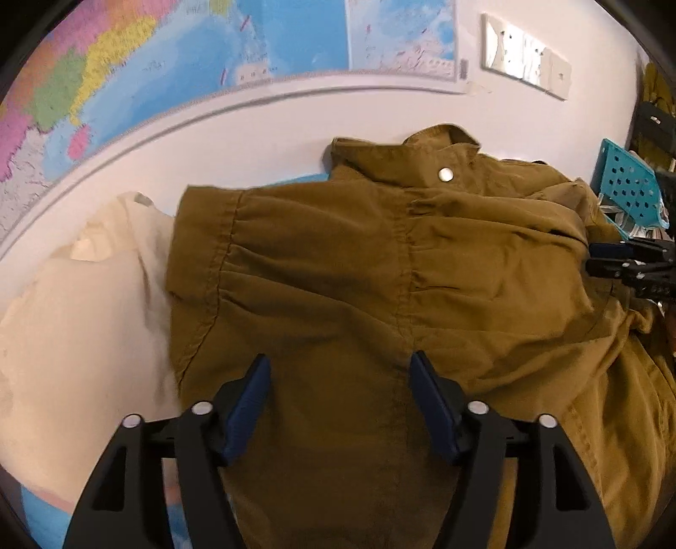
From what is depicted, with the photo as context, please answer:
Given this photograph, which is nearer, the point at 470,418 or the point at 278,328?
the point at 470,418

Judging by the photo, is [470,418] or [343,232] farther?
[343,232]

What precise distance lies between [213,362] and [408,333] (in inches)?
3.99

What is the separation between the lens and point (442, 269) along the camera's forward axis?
140mm

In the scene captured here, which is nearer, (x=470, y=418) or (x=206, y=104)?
(x=470, y=418)

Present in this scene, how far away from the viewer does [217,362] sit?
0.393ft

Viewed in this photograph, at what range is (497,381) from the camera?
11.3 centimetres

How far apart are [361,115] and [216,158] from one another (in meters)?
0.147

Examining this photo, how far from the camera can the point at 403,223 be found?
0.493 ft

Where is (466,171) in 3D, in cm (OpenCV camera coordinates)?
(13.4, -12.2, 23.0)

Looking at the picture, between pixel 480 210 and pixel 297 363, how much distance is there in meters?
0.146

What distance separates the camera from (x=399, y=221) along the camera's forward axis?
0.494 feet

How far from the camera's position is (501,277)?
141mm

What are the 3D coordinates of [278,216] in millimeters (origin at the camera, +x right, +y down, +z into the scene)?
(-33, -40, 139)

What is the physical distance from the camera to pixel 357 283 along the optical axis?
5.36 inches

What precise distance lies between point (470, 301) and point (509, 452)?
0.089 meters

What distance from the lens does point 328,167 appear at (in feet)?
0.836

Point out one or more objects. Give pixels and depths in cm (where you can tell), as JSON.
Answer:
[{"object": "glossy coloured map", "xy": [169, 55]}, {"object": "teal plastic basket", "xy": [630, 186]}, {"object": "olive-brown jacket", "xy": [380, 275], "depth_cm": 13.8}, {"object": "cream garment", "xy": [85, 317]}, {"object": "round silver snap", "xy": [445, 174], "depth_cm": 21.8}]
